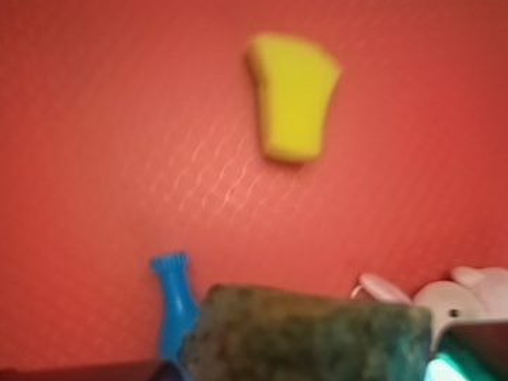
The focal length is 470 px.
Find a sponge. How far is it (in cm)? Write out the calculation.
Location: (296, 72)
Edges: (294, 37), (294, 161)
Apparent size = 161 - 37 = 124 px
Real size ≈ 6.2 cm
Depth = focal length * real size / apparent size = 470 * 6.2 / 124 = 23.5 cm
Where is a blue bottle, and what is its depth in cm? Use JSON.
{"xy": [181, 310], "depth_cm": 21.8}
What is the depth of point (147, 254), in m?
0.231
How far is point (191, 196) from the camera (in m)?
0.236
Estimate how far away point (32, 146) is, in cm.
22.2
